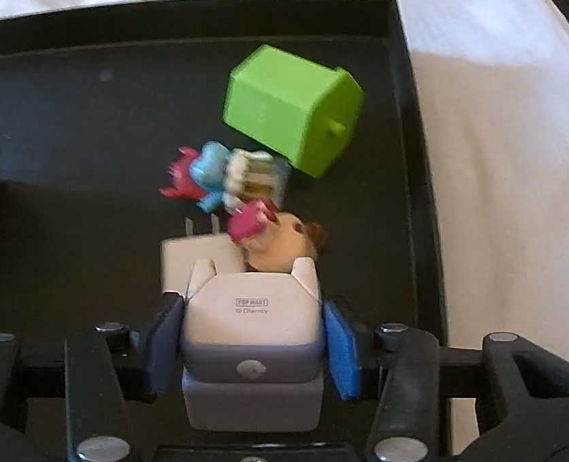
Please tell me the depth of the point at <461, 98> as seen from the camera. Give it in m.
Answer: 0.288 m.
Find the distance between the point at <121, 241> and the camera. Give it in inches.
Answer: 9.6 in.
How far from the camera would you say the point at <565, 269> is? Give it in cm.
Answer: 21.8 cm.
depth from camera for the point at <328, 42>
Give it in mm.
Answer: 314 mm.
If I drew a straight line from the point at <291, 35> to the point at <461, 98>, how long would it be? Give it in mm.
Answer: 118 mm.
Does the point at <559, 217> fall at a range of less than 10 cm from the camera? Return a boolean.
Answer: False
